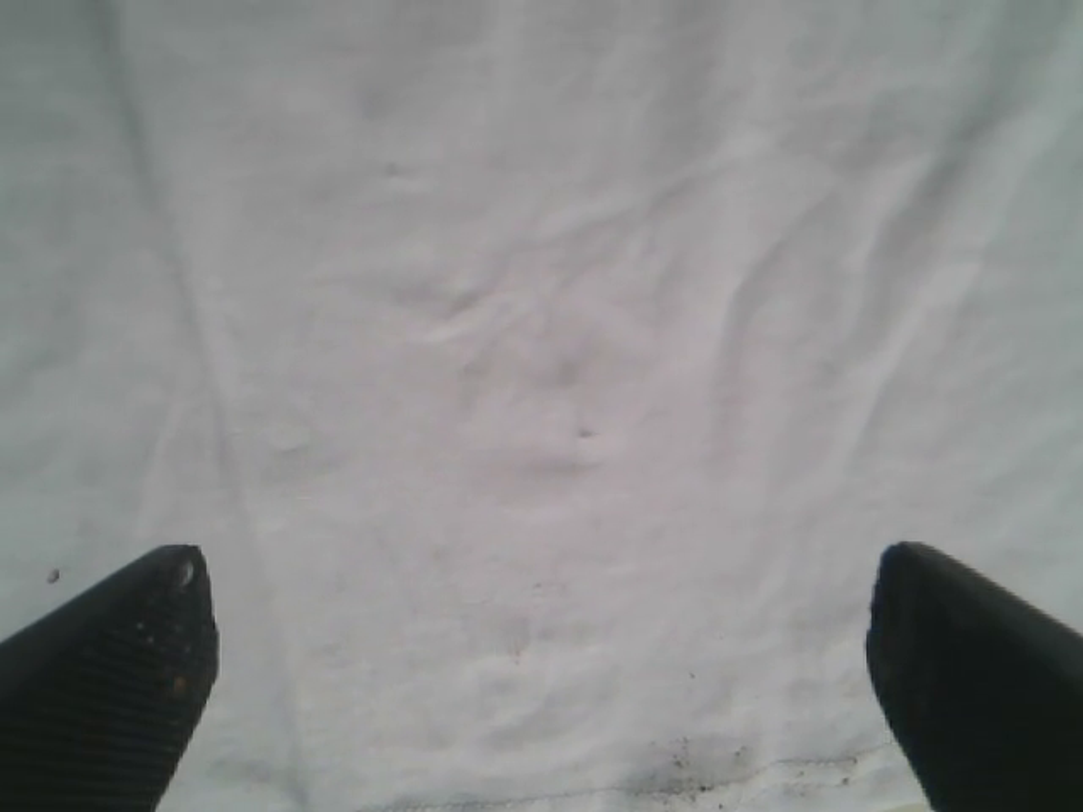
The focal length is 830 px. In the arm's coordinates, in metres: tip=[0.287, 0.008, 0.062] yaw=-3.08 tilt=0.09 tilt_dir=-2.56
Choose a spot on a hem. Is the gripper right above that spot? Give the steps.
Hem: pixel (711, 780)
Going straight down, the gripper lands at: (512, 412)
Offset right in the image ≈ 0.057 m
Offset up in the image ≈ -0.110 m
Image right, in the arm's axes = (cos(yaw), sin(yaw)) = (cos(-3.08), sin(-3.08)) = (-0.998, -0.062)
Image up, in the arm's axes = (-sin(yaw), cos(yaw)) = (0.062, -0.998)
Move = offset right × image right + offset up × image up = 0.057 × (-0.998, -0.062) + (-0.110) × (0.062, -0.998) = (-0.064, 0.106) m
Goal = tip + move = (0.287, 0.008) + (-0.064, 0.106) = (0.223, 0.114) m
Distance to move = √((-0.064)² + 0.106²) = 0.124 m
Lined up (within 0.02 m)? 0.124 ≥ 0.02, so no
